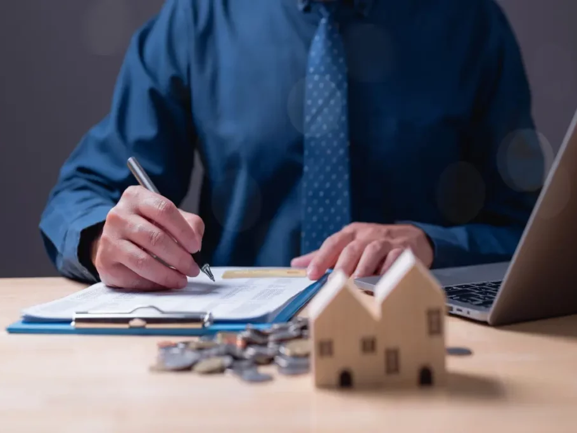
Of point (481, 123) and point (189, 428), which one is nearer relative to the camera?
point (189, 428)

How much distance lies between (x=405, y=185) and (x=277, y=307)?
84 cm

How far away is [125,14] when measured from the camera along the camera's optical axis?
208cm

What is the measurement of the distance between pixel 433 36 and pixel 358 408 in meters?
1.27

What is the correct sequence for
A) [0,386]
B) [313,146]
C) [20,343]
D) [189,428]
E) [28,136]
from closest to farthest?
[189,428]
[0,386]
[20,343]
[313,146]
[28,136]

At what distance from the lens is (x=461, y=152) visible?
60.2 inches

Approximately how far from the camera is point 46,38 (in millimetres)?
2006

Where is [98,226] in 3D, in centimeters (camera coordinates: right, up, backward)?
(-34, -2, -110)

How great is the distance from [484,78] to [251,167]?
624 millimetres

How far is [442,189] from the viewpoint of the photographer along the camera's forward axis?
4.93 ft

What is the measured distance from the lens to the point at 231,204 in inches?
58.6

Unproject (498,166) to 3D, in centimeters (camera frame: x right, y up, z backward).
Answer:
(51, 12, -150)

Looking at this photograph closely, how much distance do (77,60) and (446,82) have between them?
1.21 m

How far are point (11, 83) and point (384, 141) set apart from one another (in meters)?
1.30

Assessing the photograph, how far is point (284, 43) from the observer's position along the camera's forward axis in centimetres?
147

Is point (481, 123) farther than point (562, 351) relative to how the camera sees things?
Yes

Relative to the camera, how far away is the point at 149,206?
2.84 ft

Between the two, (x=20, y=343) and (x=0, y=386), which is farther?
(x=20, y=343)

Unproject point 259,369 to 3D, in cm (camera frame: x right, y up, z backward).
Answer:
(-2, -13, -51)

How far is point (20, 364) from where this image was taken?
1.76ft

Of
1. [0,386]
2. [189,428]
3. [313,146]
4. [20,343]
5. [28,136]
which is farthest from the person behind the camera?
[28,136]

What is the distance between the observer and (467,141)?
1556 millimetres

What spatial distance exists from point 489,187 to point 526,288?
0.92m
